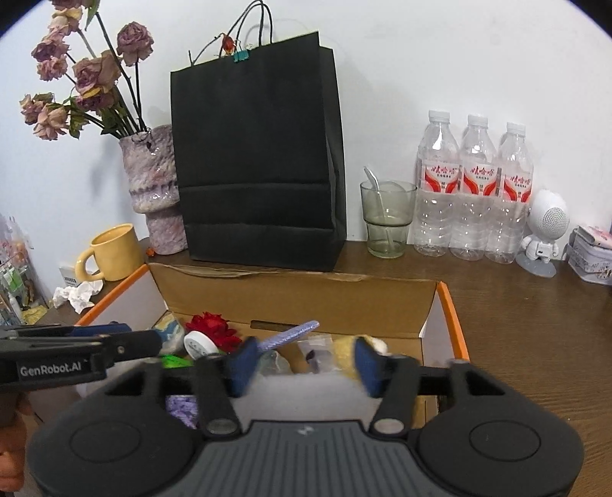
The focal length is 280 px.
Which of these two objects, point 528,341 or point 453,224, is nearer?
point 528,341

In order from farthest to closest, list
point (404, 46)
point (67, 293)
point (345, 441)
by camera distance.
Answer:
point (67, 293), point (404, 46), point (345, 441)

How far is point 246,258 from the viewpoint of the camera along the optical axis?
44.2cm

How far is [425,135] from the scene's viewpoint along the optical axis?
1.184 ft

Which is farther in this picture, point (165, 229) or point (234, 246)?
point (165, 229)

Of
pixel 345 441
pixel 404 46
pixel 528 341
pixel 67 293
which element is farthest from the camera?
pixel 67 293

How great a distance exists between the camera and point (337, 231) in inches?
15.72

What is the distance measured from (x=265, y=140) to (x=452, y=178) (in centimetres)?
26.6

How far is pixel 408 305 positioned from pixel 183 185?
0.378 metres

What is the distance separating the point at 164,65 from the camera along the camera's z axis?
1.339 ft

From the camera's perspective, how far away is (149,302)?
12.29 inches

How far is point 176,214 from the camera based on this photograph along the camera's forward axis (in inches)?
18.89

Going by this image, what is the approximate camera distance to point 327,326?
0.951ft

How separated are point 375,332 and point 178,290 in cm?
23.2

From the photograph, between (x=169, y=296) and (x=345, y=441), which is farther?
(x=169, y=296)

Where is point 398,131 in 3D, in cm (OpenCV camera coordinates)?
(14.2, -22.5, 39.2)

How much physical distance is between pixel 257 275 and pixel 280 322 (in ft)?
0.197

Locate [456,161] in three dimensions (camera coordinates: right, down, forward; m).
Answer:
(0.213, -0.162, 0.346)

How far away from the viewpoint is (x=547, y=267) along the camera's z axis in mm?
353

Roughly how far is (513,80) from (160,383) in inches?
21.29

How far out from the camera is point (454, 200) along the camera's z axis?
1.217 feet

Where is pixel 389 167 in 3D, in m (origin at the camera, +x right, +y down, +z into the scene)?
(0.133, -0.174, 0.427)

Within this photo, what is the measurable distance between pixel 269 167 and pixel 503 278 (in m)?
0.377
